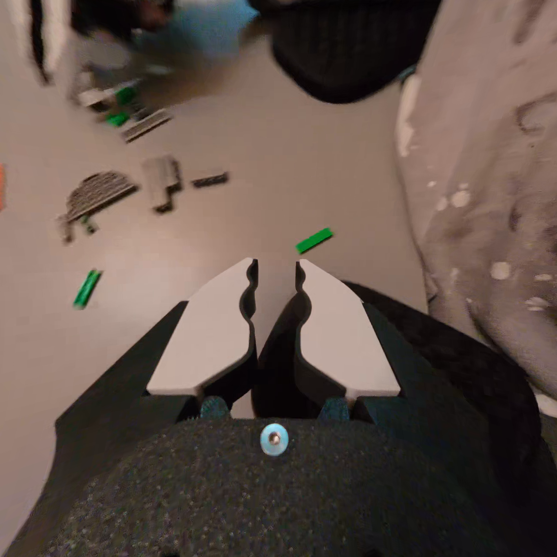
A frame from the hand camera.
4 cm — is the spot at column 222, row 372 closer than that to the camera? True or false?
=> False.
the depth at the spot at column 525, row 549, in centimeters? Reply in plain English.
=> The spot at column 525, row 549 sits 4 cm from the camera.
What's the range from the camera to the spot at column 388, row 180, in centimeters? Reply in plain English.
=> In camera coordinates, the spot at column 388, row 180 has a depth of 21 cm.
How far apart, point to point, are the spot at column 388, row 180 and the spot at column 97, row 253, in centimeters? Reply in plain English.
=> The distance of the spot at column 388, row 180 from the spot at column 97, row 253 is about 26 cm.
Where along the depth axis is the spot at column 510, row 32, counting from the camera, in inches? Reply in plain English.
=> The camera is separated from the spot at column 510, row 32 by 5 in.
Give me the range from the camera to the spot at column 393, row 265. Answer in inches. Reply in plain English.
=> The estimated depth of the spot at column 393, row 265 from the camera is 7 in.
